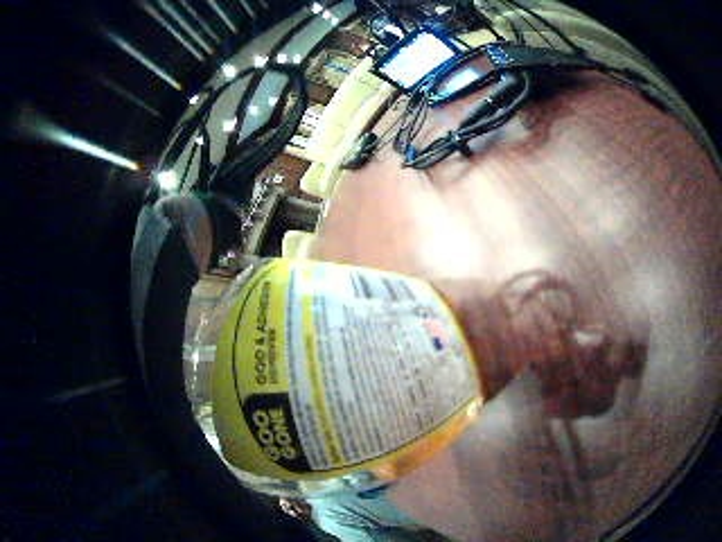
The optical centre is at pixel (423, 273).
[request] The spot at pixel (544,208) from the spot at pixel (562,301), distance, in inches? Round it. Tell me briefly.
[reply] 2 in or so.
[request] Is the separation between the spot at pixel (544,208) and the camera under 5 in?
[reply] Yes
[request] What is the distance between the camera and the spot at pixel (470,177), in inches? Round it. Tell me briefly.
[reply] It's roughly 5 in from the lens.
[request] What's the camera's distance to the spot at pixel (531,258), in inches? Round it. Tell me briefly.
[reply] The camera is 3 in from the spot at pixel (531,258).
[request] If you measured from the camera, would the spot at pixel (452,258) or the spot at pixel (506,355) be closer? Tell me briefly.
[reply] The spot at pixel (506,355) is closer.
[request] Which is the more faraway one, the spot at pixel (562,301) or the spot at pixel (495,163)? Tell me briefly.
[reply] The spot at pixel (495,163), it's more distant.
[request] Now find how far the spot at pixel (531,258) is from the spot at pixel (506,355). Report lengths in inches. Round it. Tell me briefly.
[reply] roughly 2 in
